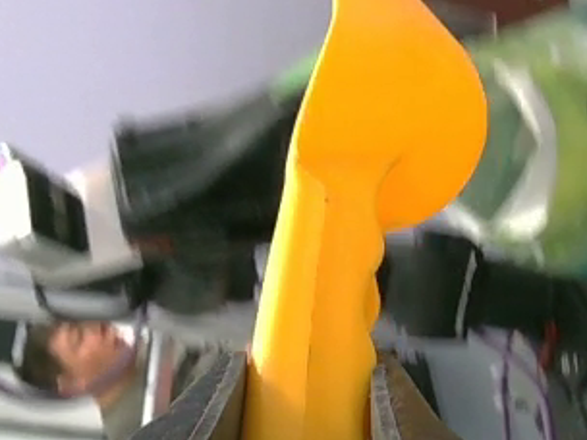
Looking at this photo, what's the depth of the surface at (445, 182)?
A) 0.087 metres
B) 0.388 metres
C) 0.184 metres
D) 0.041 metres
C
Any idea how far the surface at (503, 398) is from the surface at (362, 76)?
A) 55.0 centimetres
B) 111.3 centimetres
A
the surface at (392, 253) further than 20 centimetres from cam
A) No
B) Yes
B
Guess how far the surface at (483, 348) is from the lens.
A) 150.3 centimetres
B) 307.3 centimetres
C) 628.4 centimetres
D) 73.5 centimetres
D
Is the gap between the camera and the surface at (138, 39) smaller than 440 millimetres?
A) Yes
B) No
B
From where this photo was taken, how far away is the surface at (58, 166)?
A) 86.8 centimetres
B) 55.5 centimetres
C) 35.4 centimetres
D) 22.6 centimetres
A
